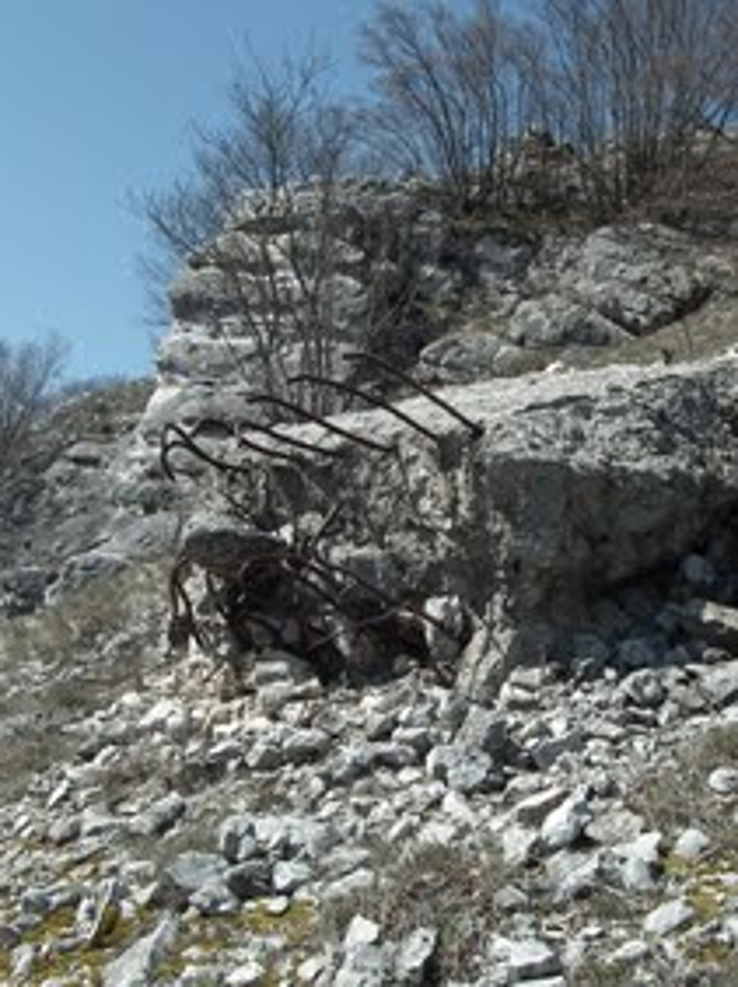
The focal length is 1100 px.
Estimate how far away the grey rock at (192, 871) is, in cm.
393.8
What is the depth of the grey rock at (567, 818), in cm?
375.0
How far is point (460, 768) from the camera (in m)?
4.307
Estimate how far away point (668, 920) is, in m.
3.180
